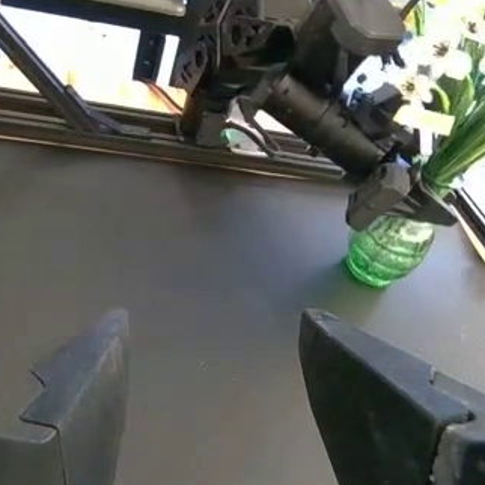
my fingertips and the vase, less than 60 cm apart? yes
